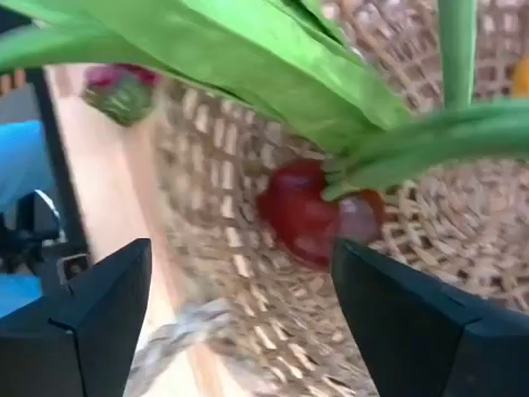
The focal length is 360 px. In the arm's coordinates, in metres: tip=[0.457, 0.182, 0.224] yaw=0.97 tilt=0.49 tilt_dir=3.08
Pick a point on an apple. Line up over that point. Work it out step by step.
Apple: at (308, 215)
Going straight down, the gripper lands at: (288, 235)
Gap right in the picture ≈ 0.015 m
Gap up in the picture ≈ 0.015 m
Picture right, in the arm's axes = (cos(yaw), sin(yaw)) = (cos(0.97), sin(0.97)) = (0.565, 0.825)
Picture up, in the arm's axes = (-sin(yaw), cos(yaw)) = (-0.825, 0.565)
Move = gap right × picture right + gap up × picture up = 0.015 × (0.565, 0.825) + 0.015 × (-0.825, 0.565) = (-0.004, 0.021) m
Target = tip + move = (0.457, 0.182) + (-0.004, 0.021) = (0.453, 0.203) m
Distance to move = √((-0.004)² + 0.021²) = 0.021 m
Lined up already (within 0.02 m)? 0.021 ≥ 0.02, so no
